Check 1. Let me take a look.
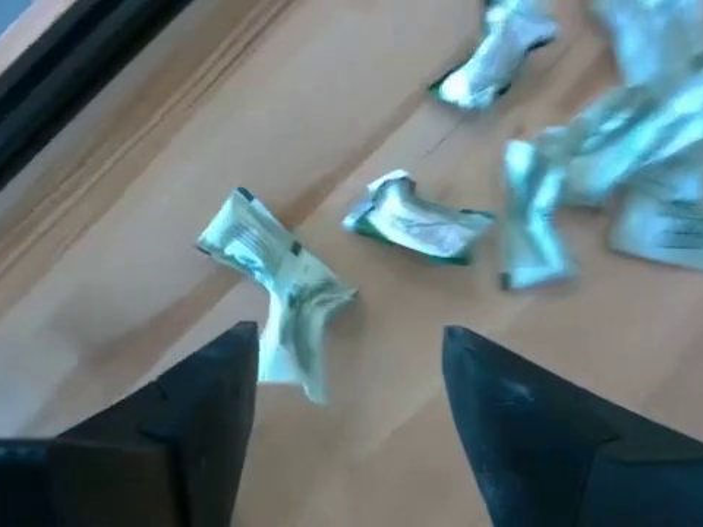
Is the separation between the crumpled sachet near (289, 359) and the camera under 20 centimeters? yes
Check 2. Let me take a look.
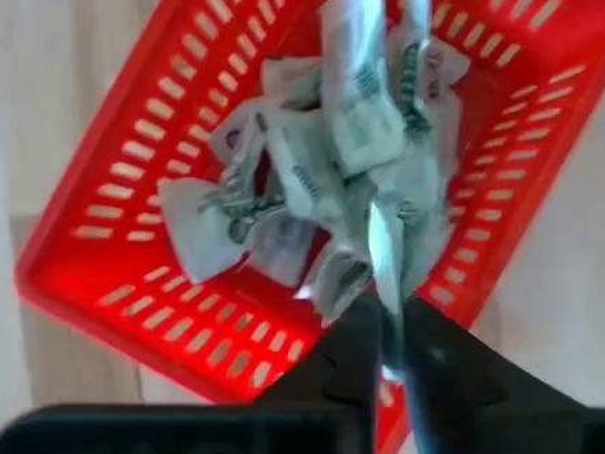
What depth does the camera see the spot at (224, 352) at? In this image, the depth of the spot at (224, 352) is roughly 13.9 centimeters.
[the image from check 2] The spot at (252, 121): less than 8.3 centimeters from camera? no
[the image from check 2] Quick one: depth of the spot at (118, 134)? The distance from the camera to the spot at (118, 134) is 13.1 centimeters.
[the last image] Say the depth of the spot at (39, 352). Along the camera's viewing axis, the spot at (39, 352) is 18.7 centimeters out.
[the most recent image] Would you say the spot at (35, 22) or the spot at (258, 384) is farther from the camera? Of the spot at (35, 22) and the spot at (258, 384), the one farther from the camera is the spot at (35, 22).
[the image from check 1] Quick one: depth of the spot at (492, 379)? The estimated depth of the spot at (492, 379) from the camera is 8.5 centimeters.
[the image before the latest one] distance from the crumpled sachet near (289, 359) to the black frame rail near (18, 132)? The distance separating the crumpled sachet near (289, 359) and the black frame rail near (18, 132) is roughly 13.7 centimeters.
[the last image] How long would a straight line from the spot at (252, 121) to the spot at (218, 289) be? The actual distance between the spot at (252, 121) and the spot at (218, 289) is close to 6.2 centimeters.
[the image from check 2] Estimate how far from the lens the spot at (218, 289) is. From the lens, the spot at (218, 289) is about 16.8 centimeters away.
